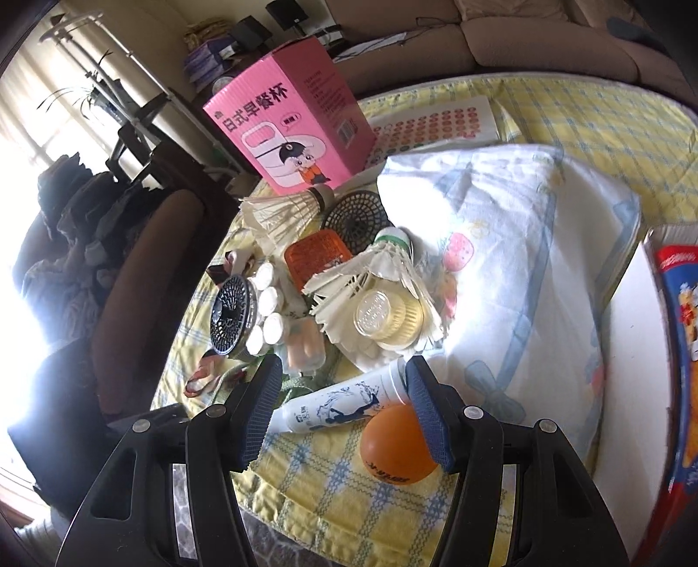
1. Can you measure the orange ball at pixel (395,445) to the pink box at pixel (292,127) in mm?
242 mm
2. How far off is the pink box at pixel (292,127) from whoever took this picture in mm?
203 mm
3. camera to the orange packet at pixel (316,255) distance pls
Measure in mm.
193 mm
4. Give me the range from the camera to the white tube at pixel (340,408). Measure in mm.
128 mm
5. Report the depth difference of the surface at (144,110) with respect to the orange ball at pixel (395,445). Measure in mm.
585 mm
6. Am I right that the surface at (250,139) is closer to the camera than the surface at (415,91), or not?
yep
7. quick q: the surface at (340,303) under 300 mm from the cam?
yep
